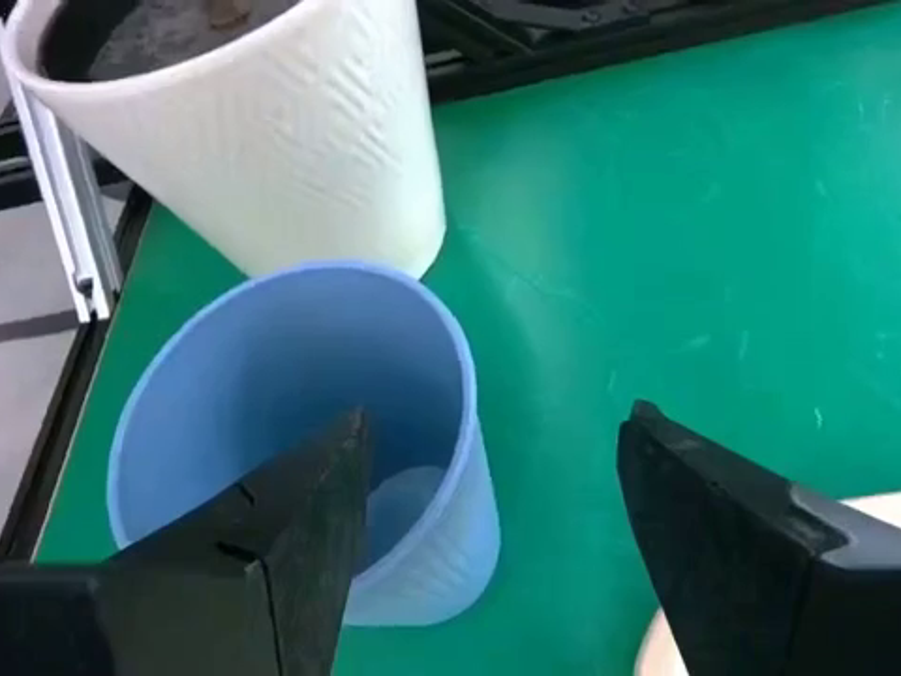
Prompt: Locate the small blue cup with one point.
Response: <290, 357>

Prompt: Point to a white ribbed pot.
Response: <259, 130>

